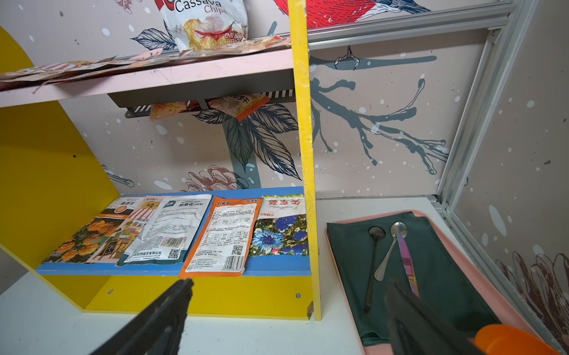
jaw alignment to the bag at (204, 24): 15cm to the left, 16cm up
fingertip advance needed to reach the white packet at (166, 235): 22cm
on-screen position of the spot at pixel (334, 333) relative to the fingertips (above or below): below
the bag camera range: 37cm
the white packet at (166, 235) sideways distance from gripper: 22cm to the left
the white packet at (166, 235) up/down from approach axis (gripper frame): 17cm down
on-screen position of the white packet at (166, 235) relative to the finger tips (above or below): above
